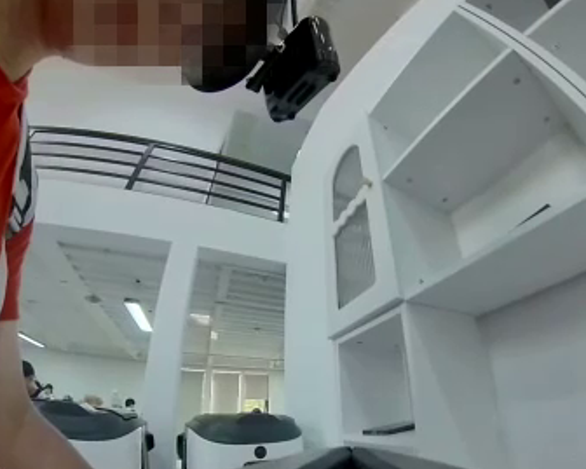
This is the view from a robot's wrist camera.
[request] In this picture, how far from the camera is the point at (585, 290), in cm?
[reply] 24.6 cm.
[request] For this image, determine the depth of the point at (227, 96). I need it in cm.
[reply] 355.9 cm.
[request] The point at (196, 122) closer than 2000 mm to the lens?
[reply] No.
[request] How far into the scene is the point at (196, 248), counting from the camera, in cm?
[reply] 191.7 cm.
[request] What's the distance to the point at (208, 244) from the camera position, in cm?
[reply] 195.7 cm.
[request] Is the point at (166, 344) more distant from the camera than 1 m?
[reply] Yes.
